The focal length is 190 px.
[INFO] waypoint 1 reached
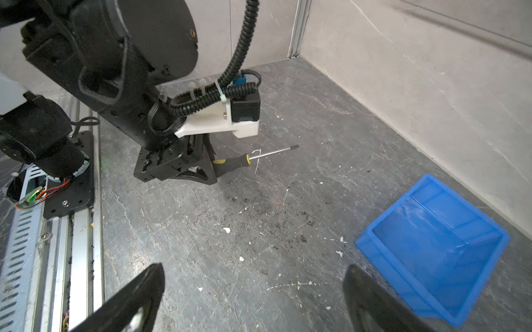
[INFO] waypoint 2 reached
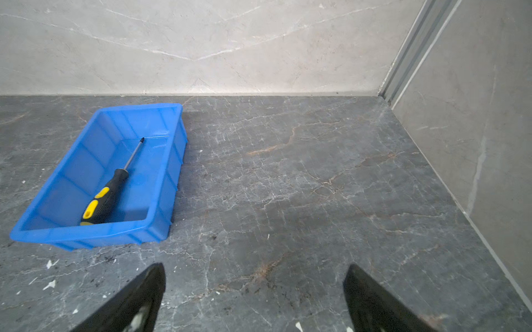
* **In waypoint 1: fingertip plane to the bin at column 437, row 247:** 16.9 centimeters
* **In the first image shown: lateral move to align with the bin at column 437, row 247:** 32.7 centimeters right
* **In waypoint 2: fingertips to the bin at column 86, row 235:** 17.9 centimeters
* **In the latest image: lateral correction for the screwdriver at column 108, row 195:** left
